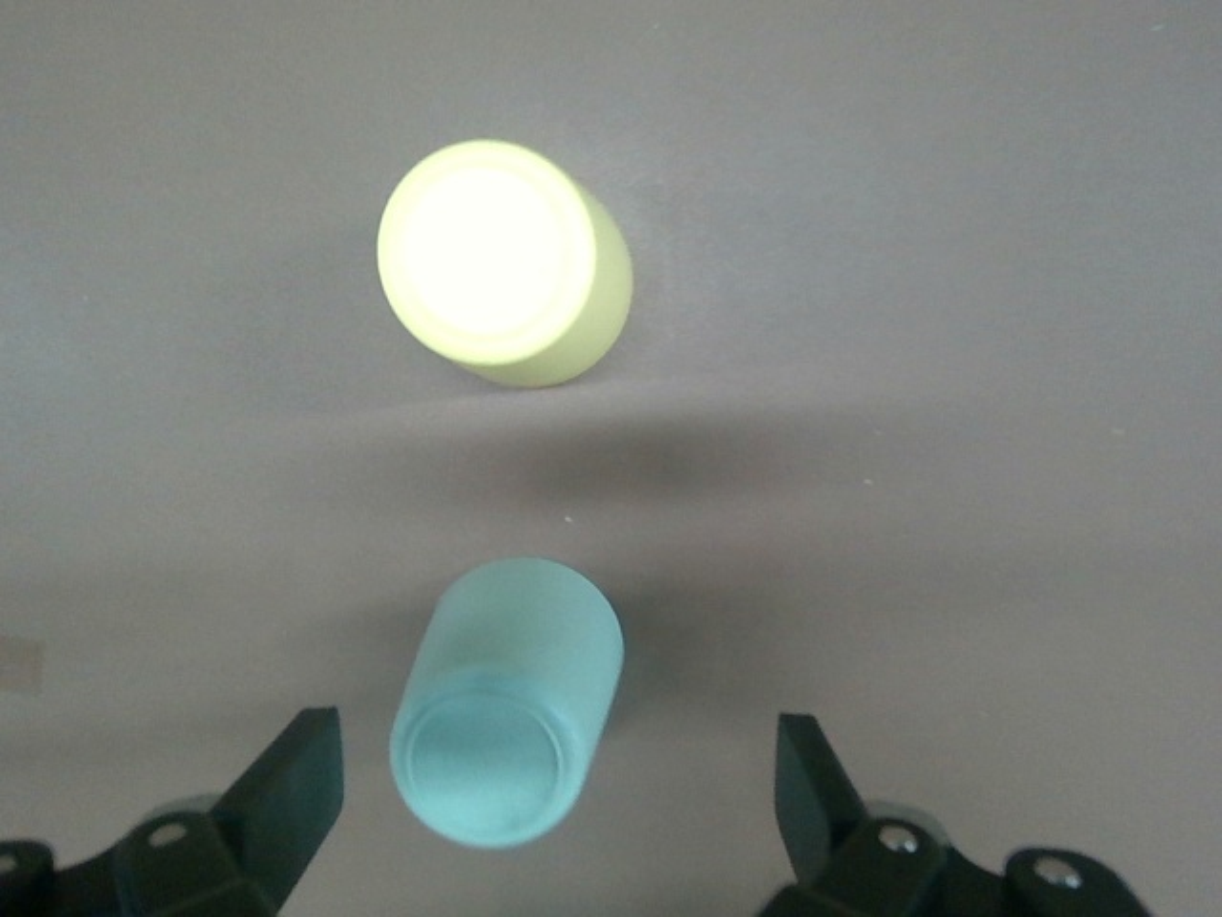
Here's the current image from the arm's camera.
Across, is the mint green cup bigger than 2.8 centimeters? yes
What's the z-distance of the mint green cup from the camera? 21.4 centimeters
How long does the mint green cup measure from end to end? 10.1 centimeters
